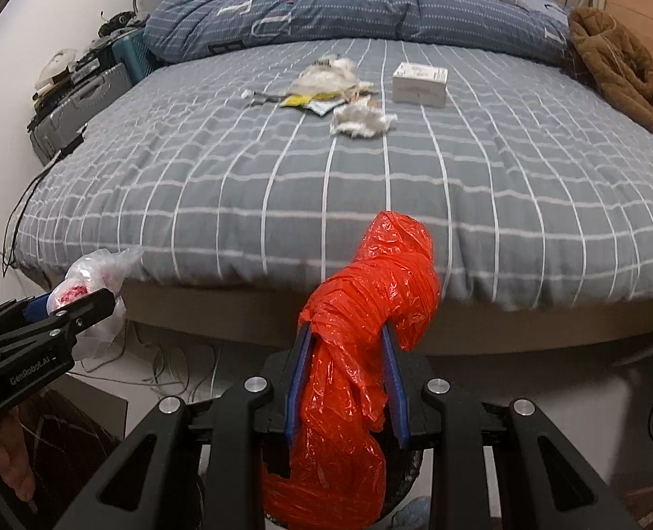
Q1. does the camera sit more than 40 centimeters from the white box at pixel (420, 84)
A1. no

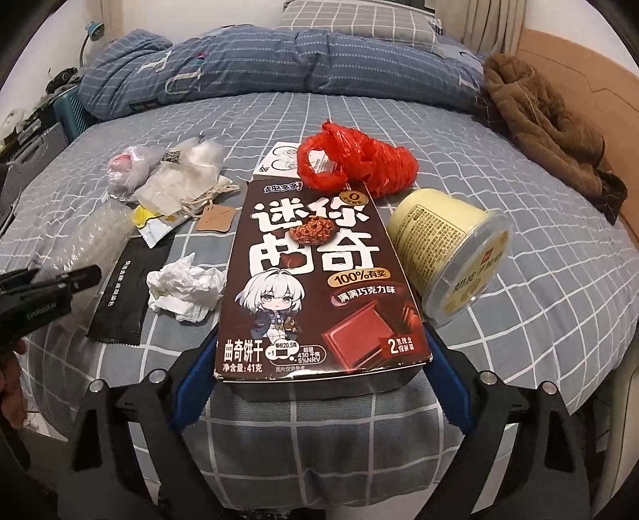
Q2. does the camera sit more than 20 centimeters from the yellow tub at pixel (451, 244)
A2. no

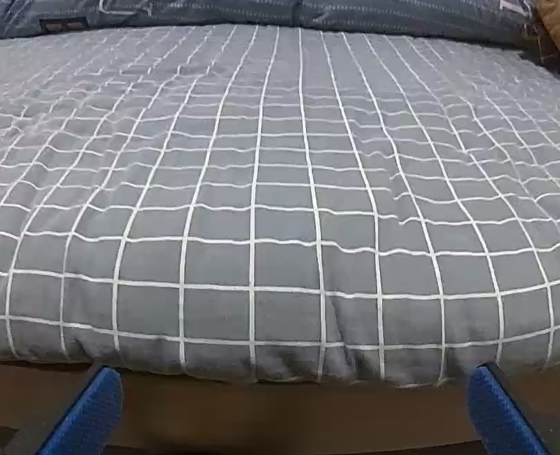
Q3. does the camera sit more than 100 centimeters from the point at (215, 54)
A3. no

